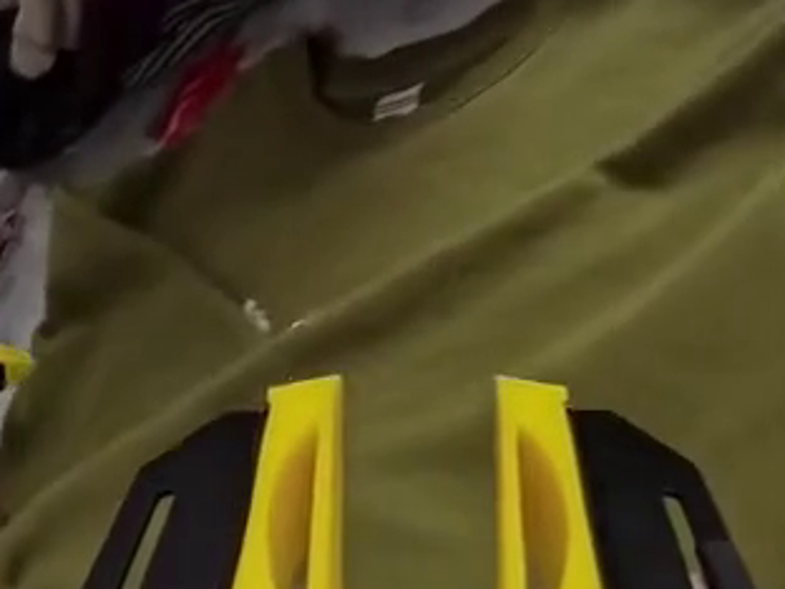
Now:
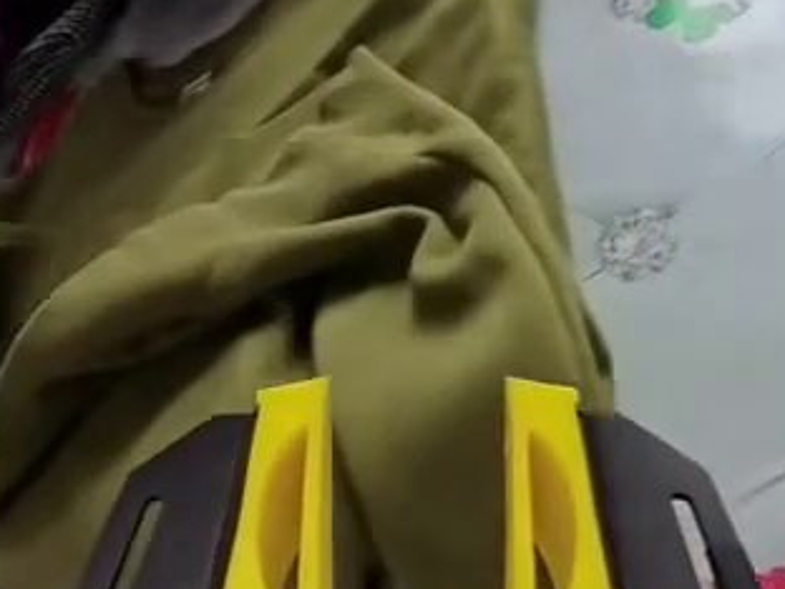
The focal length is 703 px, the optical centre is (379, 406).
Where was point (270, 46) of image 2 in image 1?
[520, 84]
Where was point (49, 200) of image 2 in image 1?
[183, 206]
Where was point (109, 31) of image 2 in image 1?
out of view
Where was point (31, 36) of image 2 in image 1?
out of view
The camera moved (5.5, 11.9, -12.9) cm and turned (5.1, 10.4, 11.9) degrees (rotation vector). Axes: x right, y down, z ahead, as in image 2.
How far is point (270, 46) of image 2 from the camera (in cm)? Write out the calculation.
In image 1: (520, 84)
Lens distortion: too large to triangulate
Depth ≈ 43.0 cm
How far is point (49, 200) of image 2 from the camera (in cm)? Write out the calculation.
In image 1: (183, 206)
Lens distortion: too large to triangulate
Depth ≈ 55.5 cm
